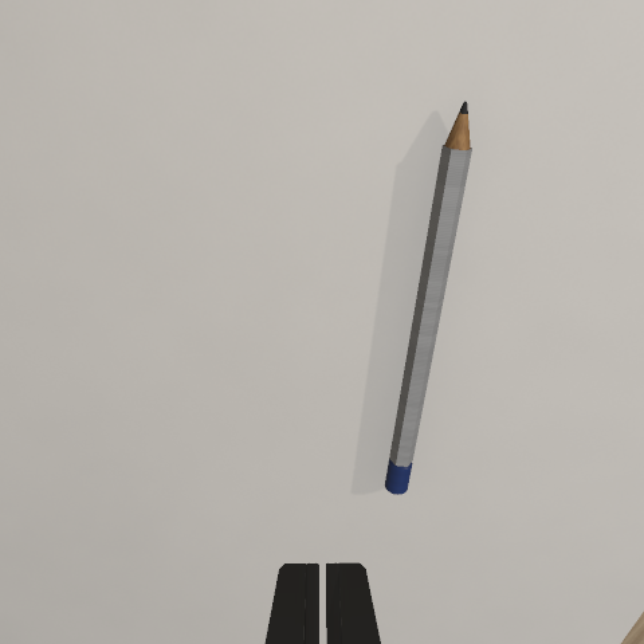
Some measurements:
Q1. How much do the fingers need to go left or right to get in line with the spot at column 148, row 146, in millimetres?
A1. 44 millimetres to the left

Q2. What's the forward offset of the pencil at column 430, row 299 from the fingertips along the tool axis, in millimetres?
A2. around 87 millimetres

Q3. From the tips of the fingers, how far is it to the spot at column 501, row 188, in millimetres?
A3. around 109 millimetres

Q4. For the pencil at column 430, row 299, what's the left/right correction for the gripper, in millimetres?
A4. 30 millimetres to the right

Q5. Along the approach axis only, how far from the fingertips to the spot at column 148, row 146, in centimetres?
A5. around 9.7 centimetres

